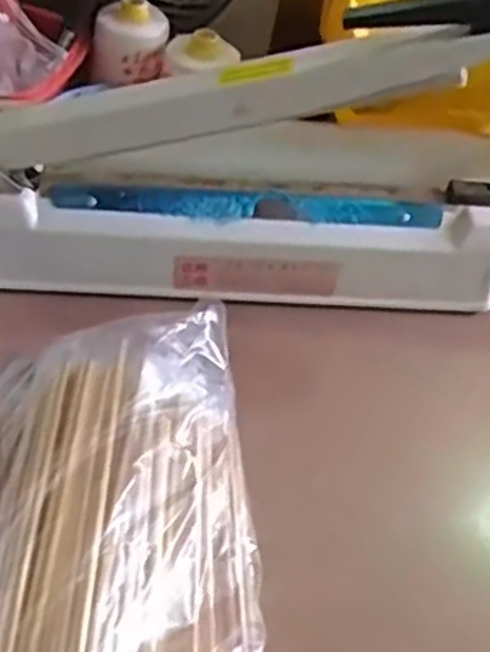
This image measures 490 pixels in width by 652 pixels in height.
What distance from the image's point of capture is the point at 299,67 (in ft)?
1.775

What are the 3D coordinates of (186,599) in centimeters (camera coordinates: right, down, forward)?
(-3.3, 15.4, 44.0)

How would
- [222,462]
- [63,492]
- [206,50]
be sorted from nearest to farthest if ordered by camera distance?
[63,492]
[222,462]
[206,50]

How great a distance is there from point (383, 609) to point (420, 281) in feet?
0.979

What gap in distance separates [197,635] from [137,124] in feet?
1.177

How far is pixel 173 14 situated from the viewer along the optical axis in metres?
0.756

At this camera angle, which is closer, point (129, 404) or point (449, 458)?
point (129, 404)

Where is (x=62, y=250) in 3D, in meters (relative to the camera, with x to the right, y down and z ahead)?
(-0.147, -0.060, 0.636)

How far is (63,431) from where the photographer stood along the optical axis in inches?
19.85

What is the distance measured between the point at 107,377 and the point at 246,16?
41.0 centimetres

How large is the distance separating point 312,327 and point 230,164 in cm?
15.7

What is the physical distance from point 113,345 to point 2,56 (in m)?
0.275

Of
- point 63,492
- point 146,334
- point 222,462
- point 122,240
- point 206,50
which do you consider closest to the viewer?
point 63,492

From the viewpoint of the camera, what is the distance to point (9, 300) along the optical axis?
2.116 feet

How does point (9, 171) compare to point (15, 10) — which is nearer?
point (9, 171)

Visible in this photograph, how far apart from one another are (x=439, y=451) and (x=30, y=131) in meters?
0.432

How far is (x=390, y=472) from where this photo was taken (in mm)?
710

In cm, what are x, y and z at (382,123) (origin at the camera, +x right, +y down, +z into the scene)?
(11.9, -17.7, 71.2)

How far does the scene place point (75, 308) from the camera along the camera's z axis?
0.652 meters

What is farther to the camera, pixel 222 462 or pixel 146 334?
pixel 146 334

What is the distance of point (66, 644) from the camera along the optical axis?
0.401 metres

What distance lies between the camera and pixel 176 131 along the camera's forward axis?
0.595 metres

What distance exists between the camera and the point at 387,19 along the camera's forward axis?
20.82 inches
